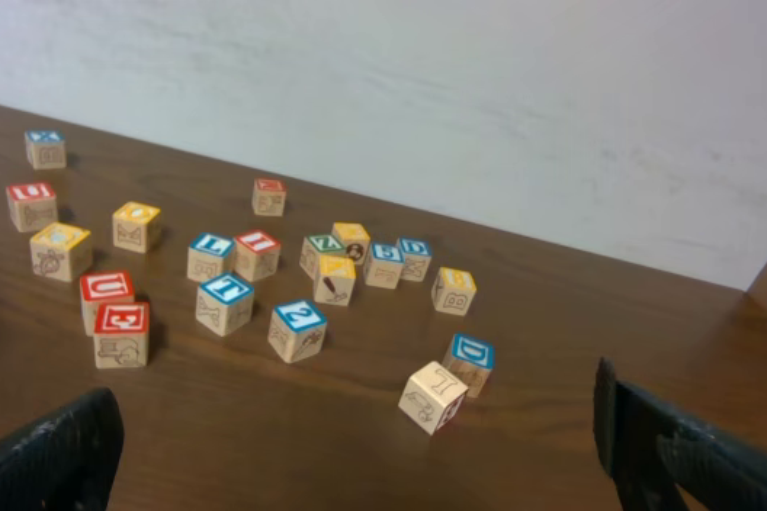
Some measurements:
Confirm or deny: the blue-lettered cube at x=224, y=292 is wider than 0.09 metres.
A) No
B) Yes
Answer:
A)
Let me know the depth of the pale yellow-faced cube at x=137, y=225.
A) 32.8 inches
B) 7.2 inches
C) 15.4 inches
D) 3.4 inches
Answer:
C)
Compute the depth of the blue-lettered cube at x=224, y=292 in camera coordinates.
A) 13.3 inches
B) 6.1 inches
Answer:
A)
